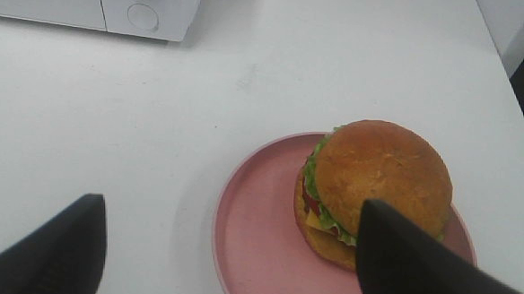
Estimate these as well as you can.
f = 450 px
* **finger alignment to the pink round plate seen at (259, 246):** Right by 2.2 cm, down by 15.9 cm.
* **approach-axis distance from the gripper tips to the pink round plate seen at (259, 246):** 20.0 cm.
